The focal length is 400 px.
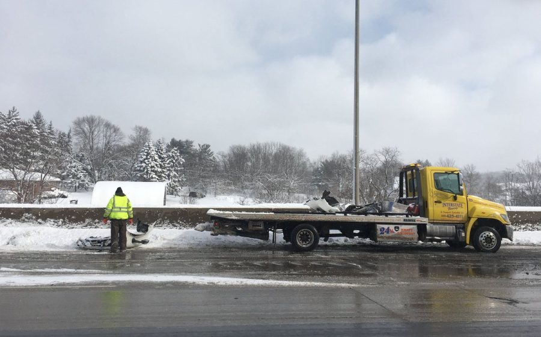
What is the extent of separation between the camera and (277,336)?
4.64m

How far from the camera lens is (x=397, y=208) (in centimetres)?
1240

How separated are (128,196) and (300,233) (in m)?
23.0

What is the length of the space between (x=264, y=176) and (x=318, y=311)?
58.4m

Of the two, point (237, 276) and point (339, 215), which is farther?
point (339, 215)

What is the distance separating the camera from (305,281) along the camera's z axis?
7.68 metres

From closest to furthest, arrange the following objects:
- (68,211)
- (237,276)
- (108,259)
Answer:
1. (237,276)
2. (108,259)
3. (68,211)

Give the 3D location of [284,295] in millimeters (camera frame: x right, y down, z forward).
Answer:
(233, 2106, 6531)

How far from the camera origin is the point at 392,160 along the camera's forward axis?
120 ft

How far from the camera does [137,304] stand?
592 cm

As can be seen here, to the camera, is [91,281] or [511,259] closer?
[91,281]

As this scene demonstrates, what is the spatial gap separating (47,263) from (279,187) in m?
43.5

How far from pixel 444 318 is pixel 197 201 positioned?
208 feet

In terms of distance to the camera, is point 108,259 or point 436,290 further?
point 108,259

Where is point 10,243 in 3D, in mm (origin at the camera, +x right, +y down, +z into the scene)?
(-8146, 2354, 12383)

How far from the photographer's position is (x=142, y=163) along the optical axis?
232 ft

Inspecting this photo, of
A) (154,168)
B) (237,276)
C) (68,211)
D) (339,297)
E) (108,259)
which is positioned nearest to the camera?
(339,297)

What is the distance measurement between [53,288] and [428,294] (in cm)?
649

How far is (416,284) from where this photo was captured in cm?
759

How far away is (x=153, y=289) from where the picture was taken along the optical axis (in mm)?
6859

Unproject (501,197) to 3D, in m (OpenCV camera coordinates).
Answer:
(35.29, 4.42, 60.50)

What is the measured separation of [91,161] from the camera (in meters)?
79.8

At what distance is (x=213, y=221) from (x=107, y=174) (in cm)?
7125
